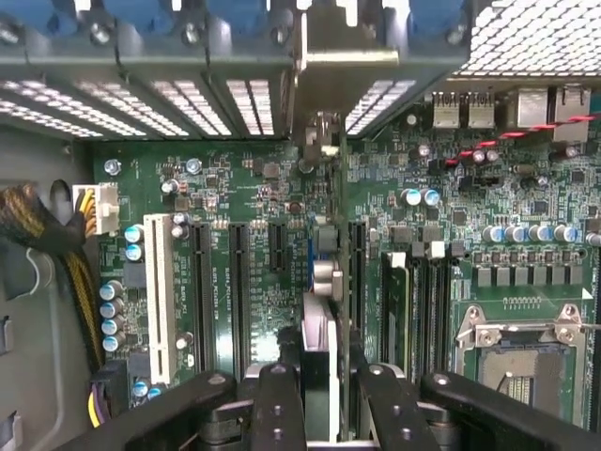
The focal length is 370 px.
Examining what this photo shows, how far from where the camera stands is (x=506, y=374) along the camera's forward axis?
0.206m

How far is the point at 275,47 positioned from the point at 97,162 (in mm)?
143

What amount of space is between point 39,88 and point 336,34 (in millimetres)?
83

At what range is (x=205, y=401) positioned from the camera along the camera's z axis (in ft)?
0.301

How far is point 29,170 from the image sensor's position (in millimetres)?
151

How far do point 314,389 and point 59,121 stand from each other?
0.138 m

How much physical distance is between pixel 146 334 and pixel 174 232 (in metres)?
0.060

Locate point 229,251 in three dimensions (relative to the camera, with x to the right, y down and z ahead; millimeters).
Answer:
(-37, 11, 195)

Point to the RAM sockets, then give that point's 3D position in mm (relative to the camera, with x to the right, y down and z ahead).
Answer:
[418,300], at (64, 38, 199)

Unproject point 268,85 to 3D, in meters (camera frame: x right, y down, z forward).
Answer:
(-0.009, -0.041, 0.104)

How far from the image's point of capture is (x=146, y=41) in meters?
0.083

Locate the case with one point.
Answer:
(141,56)

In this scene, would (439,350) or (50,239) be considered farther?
(439,350)

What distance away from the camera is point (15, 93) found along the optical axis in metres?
0.105

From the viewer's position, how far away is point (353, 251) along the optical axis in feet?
0.624

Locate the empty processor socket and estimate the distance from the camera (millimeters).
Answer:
(521, 348), 205 millimeters

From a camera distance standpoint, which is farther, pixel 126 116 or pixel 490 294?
pixel 490 294

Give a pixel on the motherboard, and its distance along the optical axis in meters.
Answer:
(254, 235), 0.196 meters

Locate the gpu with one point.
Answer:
(321, 309)

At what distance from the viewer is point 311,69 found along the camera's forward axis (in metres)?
0.089

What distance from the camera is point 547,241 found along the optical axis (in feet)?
0.666
